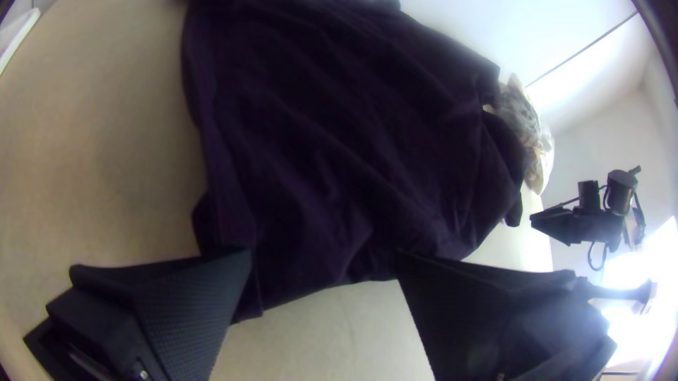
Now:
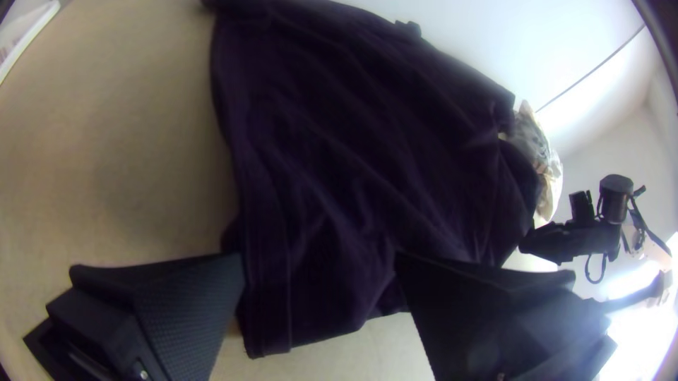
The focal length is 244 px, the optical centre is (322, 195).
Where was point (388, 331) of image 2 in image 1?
[359, 301]
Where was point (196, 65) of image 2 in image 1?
[168, 54]
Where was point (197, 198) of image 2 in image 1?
[169, 179]
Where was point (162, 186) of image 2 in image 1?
[138, 171]
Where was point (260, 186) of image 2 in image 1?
[224, 163]
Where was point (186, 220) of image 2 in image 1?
[160, 200]
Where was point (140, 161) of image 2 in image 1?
[118, 150]
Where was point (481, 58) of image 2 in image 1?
[467, 31]
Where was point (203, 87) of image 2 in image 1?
[174, 75]
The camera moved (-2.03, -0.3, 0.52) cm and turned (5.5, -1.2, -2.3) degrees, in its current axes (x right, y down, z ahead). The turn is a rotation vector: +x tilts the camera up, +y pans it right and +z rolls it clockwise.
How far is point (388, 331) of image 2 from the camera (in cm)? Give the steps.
Same point in image 1: (359, 301)
Lens distortion: too large to triangulate
Depth: about 15.5 cm
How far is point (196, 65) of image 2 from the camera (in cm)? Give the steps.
Same point in image 1: (168, 54)
Lens distortion: too large to triangulate
Depth: about 16.6 cm
